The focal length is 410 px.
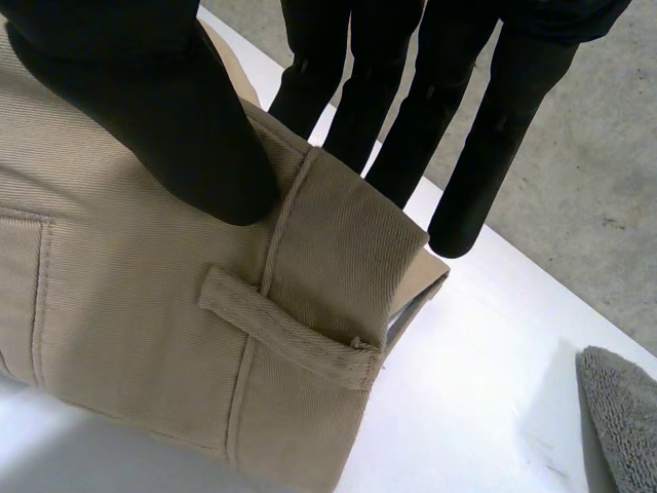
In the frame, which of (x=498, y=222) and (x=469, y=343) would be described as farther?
(x=498, y=222)

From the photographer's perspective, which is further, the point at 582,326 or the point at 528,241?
the point at 528,241

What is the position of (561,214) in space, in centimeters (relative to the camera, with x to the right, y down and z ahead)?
(33.5, -4.1, 57.1)

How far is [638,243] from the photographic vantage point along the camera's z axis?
21.18 inches

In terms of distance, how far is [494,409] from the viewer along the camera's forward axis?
28.4cm

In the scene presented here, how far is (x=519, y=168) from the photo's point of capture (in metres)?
0.578

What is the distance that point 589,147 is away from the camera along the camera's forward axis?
53.1 centimetres

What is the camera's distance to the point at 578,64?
0.509 metres

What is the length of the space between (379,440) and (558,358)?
264mm

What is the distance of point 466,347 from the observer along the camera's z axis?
32.5 cm

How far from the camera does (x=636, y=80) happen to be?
1.601ft

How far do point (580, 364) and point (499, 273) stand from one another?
133 millimetres

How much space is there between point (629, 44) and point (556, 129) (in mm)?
117

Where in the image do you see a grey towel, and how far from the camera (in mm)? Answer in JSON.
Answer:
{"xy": [625, 420], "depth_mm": 293}

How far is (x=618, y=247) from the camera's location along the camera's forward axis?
0.550 m

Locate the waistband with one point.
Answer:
(308, 267)

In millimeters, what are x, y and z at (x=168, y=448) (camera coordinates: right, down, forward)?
(-63, 83, 163)

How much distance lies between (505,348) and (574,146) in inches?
13.33

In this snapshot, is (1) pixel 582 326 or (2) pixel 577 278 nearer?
(1) pixel 582 326
